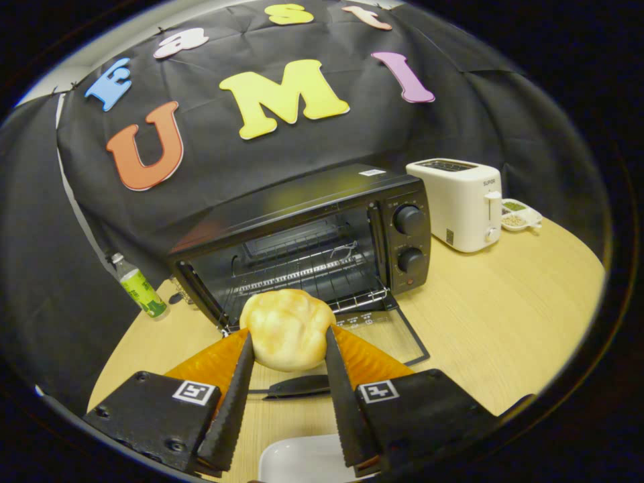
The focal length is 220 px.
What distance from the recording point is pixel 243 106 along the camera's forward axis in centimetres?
52.8

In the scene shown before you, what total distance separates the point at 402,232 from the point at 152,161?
73.5 centimetres

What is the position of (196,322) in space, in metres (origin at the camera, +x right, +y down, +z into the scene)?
(-0.252, 0.190, 0.366)

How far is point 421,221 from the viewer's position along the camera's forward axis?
23.9 cm

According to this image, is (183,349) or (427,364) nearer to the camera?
(427,364)

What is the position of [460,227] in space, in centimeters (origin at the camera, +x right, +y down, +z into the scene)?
(25.3, -3.1, 34.0)

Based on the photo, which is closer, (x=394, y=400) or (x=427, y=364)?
(x=394, y=400)

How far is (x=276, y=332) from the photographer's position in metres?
0.12

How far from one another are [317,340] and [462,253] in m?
0.37

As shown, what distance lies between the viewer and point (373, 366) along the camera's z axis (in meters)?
0.09

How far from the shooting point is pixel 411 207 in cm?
23.7

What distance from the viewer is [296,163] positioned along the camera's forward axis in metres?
0.59

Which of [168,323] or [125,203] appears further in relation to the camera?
[125,203]

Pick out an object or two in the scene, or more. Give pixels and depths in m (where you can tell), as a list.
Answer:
- toaster oven [318, 235]: 0.471 m
- rack [311, 272]
- bun [288, 329]: 0.126 m

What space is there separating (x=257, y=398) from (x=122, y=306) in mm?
784

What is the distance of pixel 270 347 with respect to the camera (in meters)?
0.12

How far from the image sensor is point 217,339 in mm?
312

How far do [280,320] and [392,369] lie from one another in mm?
77
